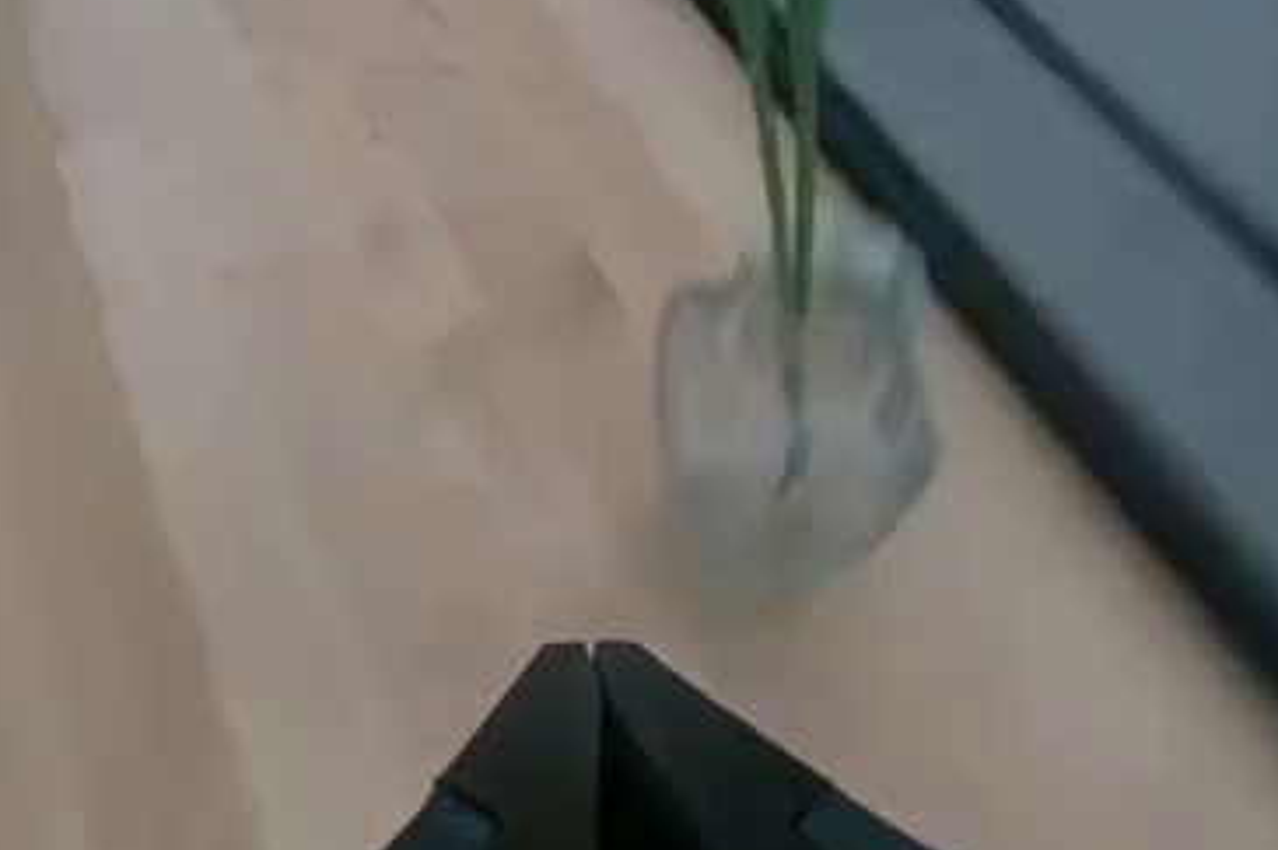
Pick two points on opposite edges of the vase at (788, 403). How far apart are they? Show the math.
Actual size ≈ 6.8 cm
Opposite edges: (660, 413), (922, 393)
Size in pixels = √((922 − 660)² + (413 − 393)²) = 263 px
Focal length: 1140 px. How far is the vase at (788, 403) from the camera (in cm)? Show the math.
Distance = focal length × actual size ÷ size in pixels = 1140 × 6.8 ÷ 263 = 29.5 cm
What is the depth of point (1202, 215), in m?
1.63
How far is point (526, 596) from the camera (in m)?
0.38
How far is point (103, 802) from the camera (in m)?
0.34
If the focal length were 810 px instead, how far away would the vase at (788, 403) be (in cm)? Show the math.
Distance = focal length × actual size ÷ size in pixels = 810 × 6.8 ÷ 263 = 20.9 cm
